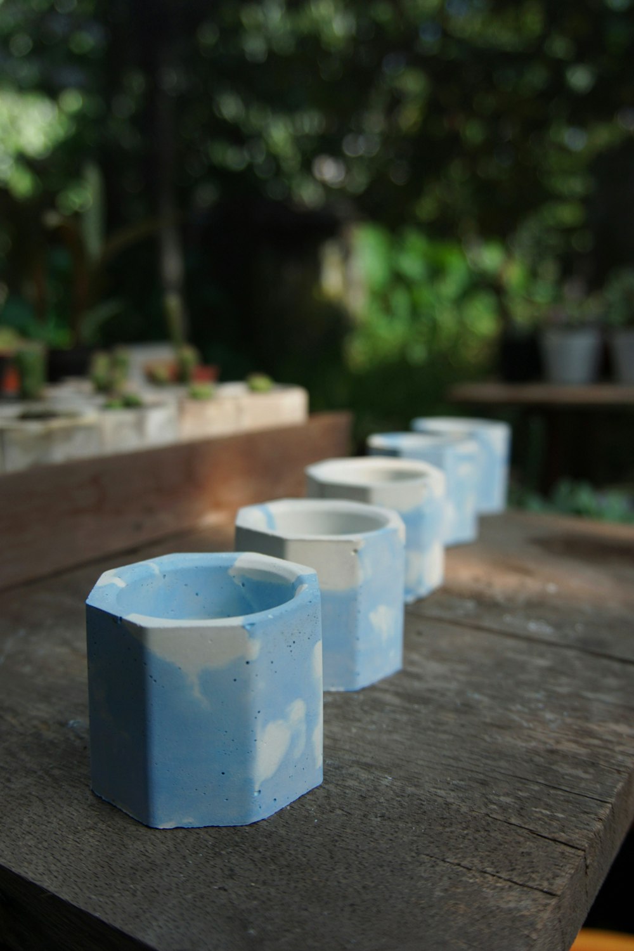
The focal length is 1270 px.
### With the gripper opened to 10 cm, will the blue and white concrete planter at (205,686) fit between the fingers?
yes

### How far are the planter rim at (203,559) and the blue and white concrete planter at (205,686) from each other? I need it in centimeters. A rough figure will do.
7 cm

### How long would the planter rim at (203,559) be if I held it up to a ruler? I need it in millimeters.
81 mm

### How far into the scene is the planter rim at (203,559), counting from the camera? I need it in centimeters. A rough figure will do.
47 cm

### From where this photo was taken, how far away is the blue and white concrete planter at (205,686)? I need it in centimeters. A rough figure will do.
42 cm

